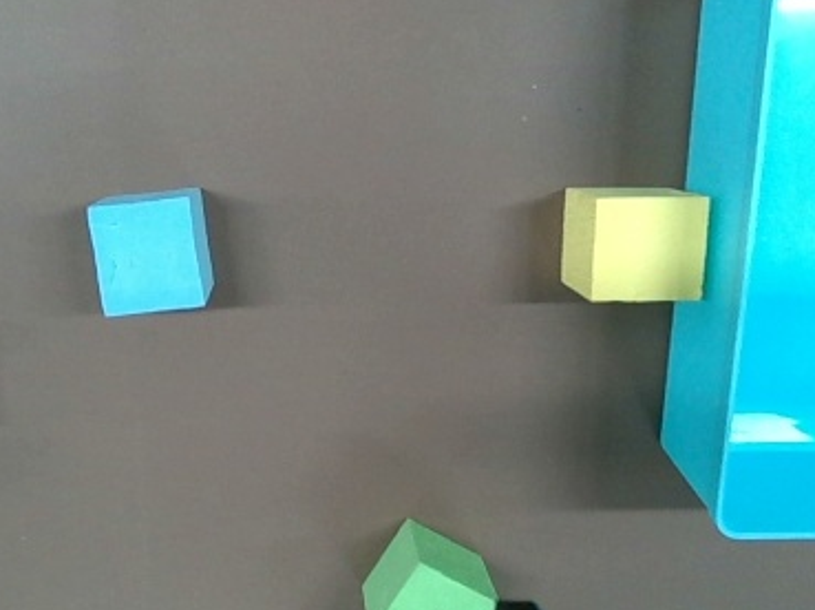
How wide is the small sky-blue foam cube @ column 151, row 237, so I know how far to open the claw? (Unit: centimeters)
6.3
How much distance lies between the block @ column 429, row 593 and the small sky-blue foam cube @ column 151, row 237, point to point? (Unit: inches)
10.7
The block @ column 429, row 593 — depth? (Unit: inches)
20.6
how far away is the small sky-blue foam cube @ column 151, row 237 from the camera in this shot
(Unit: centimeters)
47.4
